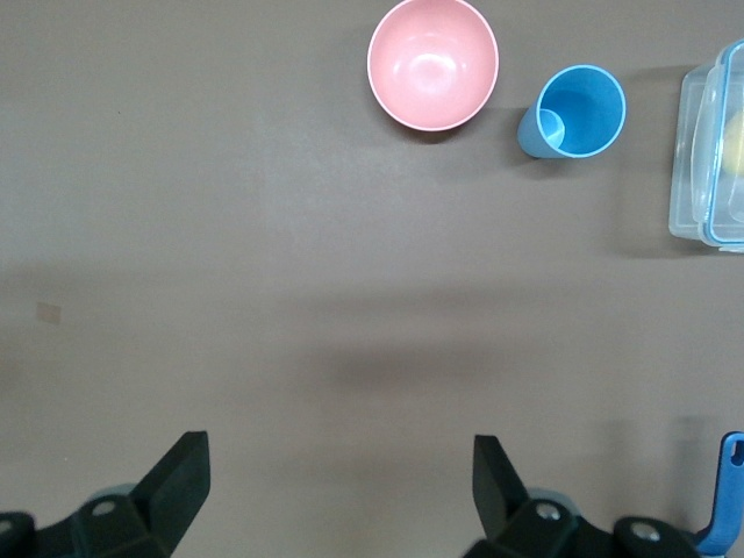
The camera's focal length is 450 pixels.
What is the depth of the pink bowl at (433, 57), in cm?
46.4
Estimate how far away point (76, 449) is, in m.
0.578
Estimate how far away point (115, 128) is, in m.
0.527
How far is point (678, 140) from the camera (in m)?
0.520
